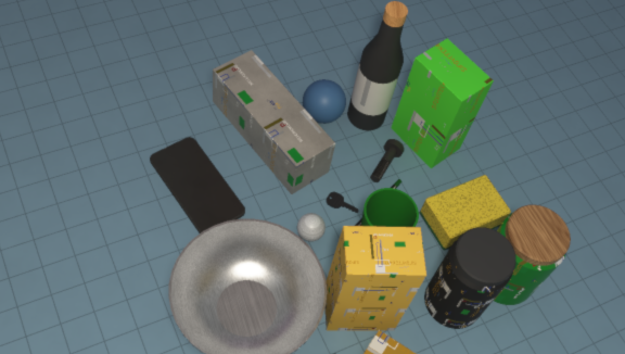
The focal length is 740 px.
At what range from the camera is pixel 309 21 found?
1.262m

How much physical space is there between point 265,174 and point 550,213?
406 mm

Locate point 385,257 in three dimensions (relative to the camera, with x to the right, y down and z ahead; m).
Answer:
(0.083, 0.092, 0.837)

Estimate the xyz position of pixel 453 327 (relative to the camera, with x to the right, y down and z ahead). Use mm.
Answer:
(188, 202, 985)

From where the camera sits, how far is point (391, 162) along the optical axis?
1.109 meters

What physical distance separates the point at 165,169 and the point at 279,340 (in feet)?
0.991

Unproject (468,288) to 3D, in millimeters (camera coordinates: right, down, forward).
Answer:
(188, 134, 886)

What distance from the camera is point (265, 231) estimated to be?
3.228ft

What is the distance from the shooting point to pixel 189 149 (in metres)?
1.090

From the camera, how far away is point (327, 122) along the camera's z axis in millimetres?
1124

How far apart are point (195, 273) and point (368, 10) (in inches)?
22.90

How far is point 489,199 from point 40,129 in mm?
660

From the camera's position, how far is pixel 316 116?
1.114m

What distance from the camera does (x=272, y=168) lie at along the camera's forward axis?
108.6 cm

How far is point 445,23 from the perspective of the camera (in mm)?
1296

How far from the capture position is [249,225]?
38.44 inches
